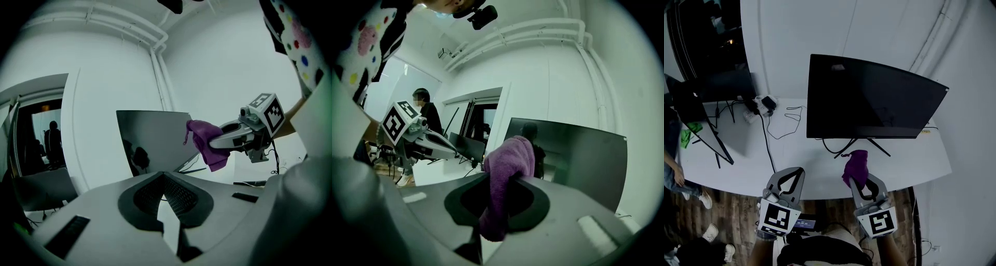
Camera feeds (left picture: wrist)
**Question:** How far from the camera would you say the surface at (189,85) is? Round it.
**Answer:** Somewhere near 1.09 m.

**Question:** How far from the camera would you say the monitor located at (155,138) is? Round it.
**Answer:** Somewhere near 0.40 m.

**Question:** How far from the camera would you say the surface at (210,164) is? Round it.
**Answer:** Somewhere near 0.17 m.

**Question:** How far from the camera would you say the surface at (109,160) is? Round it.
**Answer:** Somewhere near 0.53 m.

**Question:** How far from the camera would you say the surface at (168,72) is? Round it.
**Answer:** Somewhere near 1.26 m.

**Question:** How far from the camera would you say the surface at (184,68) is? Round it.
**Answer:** Somewhere near 1.10 m.

